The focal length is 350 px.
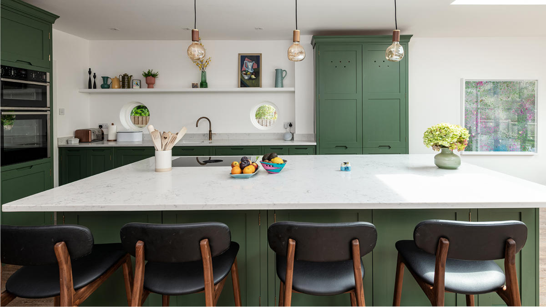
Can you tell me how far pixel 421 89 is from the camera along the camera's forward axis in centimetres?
548

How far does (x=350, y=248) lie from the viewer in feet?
4.61

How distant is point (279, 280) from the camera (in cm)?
202

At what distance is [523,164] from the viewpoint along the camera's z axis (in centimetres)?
555

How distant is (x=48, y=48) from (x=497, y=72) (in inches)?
247

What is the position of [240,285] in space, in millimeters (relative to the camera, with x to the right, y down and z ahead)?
(-188, 767, 2000)

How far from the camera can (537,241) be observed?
6.41ft

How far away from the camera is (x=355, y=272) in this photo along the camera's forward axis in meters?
1.46

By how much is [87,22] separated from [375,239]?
4.72 m

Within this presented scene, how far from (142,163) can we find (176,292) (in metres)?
1.82

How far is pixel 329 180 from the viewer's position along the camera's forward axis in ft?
7.16

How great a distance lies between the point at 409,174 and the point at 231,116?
3.68 meters

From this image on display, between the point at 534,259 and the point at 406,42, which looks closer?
the point at 534,259

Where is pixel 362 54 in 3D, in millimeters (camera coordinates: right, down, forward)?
(1282, -1409, 4926)

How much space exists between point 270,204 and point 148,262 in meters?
0.66

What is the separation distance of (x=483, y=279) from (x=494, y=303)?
2.37 feet

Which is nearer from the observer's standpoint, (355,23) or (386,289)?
(386,289)

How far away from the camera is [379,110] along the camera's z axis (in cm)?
497

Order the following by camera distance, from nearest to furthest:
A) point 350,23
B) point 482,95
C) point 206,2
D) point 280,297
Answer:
point 280,297, point 206,2, point 350,23, point 482,95

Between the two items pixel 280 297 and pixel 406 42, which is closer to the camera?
pixel 280 297

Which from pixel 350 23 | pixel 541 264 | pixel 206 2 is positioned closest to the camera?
pixel 541 264

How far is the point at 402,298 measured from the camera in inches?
80.4

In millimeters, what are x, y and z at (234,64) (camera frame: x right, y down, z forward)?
(-624, -1423, 5535)
